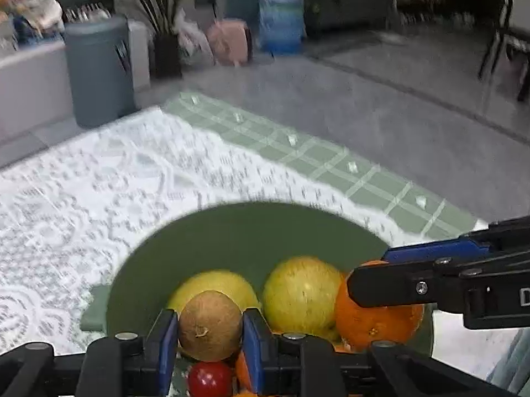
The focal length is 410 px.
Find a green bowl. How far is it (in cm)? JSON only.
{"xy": [247, 237], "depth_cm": 31.2}
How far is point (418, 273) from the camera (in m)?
0.151
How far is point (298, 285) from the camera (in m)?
0.272
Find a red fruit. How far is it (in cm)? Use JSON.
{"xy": [210, 379], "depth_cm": 25.2}
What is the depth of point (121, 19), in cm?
138.1
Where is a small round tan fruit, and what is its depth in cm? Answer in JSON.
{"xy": [210, 319], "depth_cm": 15.0}
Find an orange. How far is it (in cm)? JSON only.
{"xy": [361, 324], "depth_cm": 17.9}
